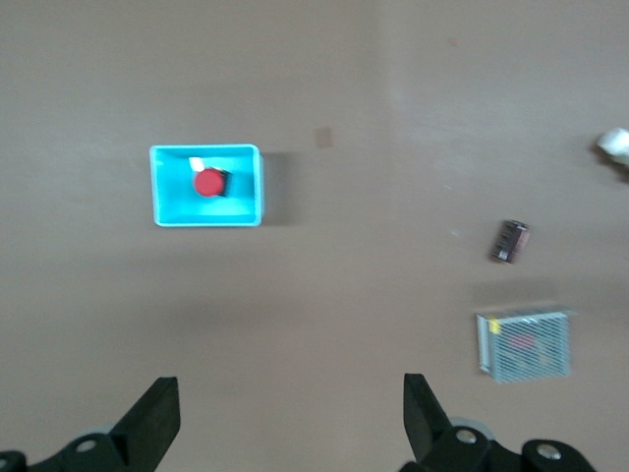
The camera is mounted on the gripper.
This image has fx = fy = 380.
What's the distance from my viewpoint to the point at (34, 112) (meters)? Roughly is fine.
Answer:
0.57 m
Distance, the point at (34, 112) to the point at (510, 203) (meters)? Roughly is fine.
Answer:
0.73 m
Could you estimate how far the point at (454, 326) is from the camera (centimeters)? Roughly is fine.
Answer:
60 cm
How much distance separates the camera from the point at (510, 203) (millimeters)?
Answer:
570 mm
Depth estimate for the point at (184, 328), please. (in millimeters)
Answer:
613 mm
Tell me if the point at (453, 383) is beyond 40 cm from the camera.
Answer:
yep
